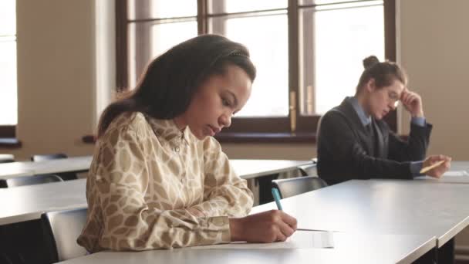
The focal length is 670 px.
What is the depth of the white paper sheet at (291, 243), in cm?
144.7
